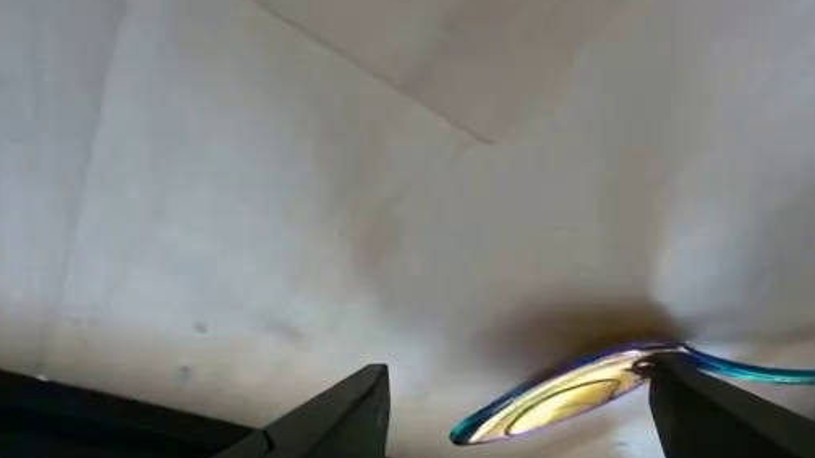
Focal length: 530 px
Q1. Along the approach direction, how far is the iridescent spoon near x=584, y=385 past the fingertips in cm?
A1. 0.8

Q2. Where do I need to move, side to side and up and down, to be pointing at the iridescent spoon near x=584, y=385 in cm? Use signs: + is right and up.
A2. 1.6, -0.6

